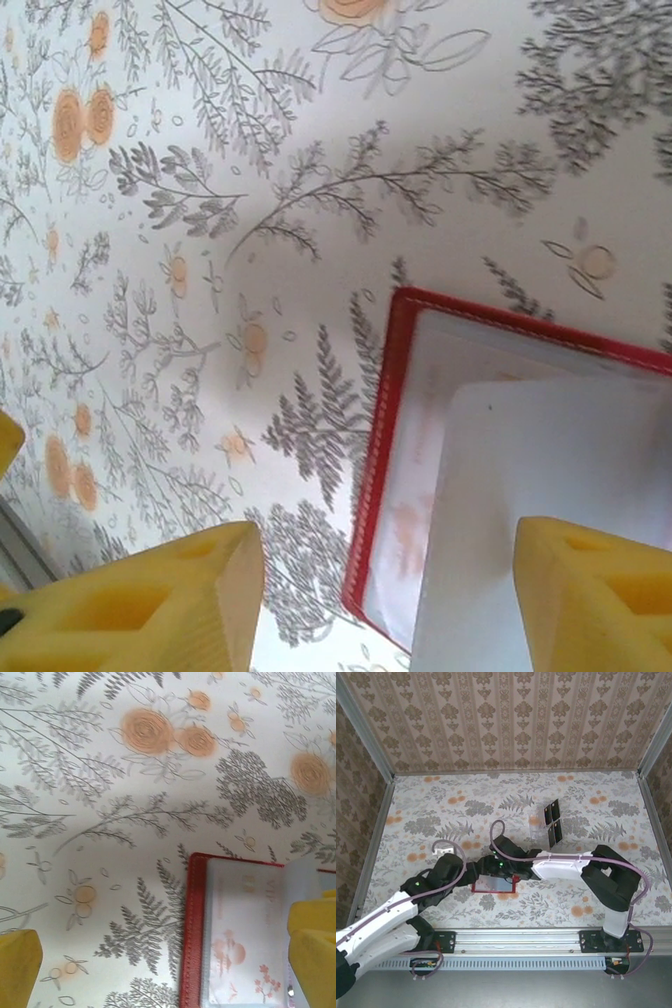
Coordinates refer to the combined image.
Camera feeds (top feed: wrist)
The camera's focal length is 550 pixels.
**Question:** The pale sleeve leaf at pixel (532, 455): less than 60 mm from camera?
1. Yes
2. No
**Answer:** 2

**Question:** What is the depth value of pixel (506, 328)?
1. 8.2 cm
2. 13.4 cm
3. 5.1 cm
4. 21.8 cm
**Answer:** 2

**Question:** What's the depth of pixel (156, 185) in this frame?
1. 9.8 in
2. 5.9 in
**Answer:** 1

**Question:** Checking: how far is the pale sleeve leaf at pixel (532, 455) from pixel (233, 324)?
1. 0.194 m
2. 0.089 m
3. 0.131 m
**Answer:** 3

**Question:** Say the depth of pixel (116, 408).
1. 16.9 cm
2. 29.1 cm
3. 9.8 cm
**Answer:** 2

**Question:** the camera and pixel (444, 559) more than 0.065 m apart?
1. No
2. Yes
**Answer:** 2

